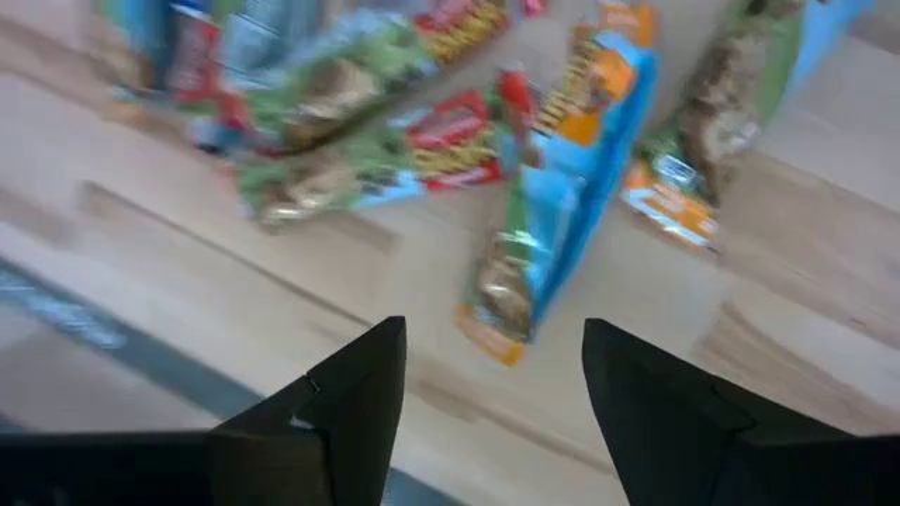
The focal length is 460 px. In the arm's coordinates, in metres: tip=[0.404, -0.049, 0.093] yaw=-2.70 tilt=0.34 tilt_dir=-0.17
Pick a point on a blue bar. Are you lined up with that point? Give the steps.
Blue bar: pixel (556, 232)
Going straight down, the gripper lands at: (527, 284)
Error right in the picture ≈ 0.010 m
Error up in the picture ≈ 0.019 m
Picture right, in the arm's axes = (cos(yaw), sin(yaw)) = (cos(-2.70), sin(-2.70)) = (-0.904, -0.427)
Picture up, in the arm's axes = (-sin(yaw), cos(yaw)) = (0.427, -0.904)
Move = error right * picture right + error up * picture up = 0.010 * (-0.904, -0.427) + 0.019 * (0.427, -0.904) = (-0.001, -0.021) m
Goal = tip + move = (0.404, -0.049) + (-0.001, -0.021) = (0.403, -0.070) m
Distance to move = sqrt((-0.001)^2 + (-0.021)^2) = 0.021 m
Lined up (within 0.02 m)? 0.021 >= 0.02, so no
